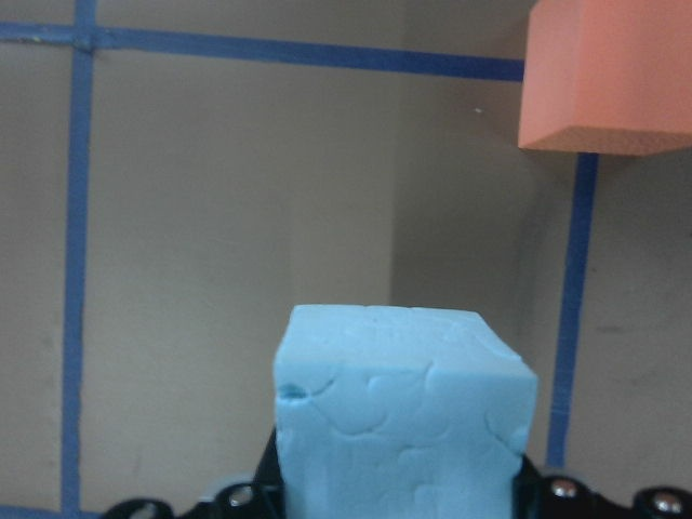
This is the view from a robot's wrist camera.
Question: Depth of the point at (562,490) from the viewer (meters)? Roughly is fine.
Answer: It's 0.11 m away.

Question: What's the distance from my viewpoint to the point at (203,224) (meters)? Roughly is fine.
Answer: 0.24 m, roughly.

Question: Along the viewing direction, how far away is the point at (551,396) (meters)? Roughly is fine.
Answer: 0.25 m, roughly.

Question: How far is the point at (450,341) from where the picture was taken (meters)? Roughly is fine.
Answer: About 0.13 m from the camera.

